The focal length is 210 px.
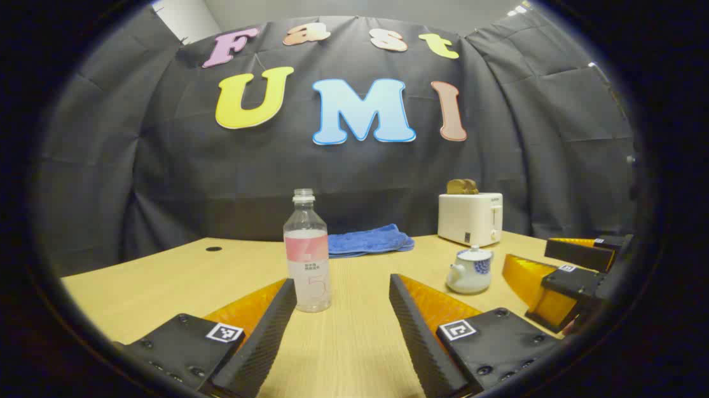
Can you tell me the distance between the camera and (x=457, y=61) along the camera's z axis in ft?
2.61

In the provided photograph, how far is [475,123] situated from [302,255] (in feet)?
3.24

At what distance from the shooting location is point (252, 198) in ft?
2.36

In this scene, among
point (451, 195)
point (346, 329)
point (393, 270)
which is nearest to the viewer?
point (346, 329)

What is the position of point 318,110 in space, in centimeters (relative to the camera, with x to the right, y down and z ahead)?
(-13.6, -39.8, 72.7)

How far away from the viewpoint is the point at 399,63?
747 mm

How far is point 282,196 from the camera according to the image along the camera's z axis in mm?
728

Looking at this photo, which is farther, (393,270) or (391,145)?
(391,145)

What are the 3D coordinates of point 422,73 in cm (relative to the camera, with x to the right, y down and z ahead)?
(34.5, -67.2, 76.3)

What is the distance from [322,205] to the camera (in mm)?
736

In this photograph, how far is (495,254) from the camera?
44.8cm

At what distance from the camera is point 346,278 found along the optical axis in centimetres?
42.7

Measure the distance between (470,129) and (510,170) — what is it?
0.34 m

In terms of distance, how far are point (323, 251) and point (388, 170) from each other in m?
0.54

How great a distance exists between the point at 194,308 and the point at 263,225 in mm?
525

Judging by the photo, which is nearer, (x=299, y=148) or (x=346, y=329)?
(x=346, y=329)

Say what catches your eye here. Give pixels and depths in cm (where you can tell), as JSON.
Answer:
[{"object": "table", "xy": [139, 289]}, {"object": "bottle", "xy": [307, 252], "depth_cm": 27.3}, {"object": "blue towel", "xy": [369, 241], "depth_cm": 65.0}, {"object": "toaster", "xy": [470, 218], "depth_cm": 55.4}, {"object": "teapot", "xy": [469, 270], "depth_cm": 29.0}]

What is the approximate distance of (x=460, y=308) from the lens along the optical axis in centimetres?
9.1
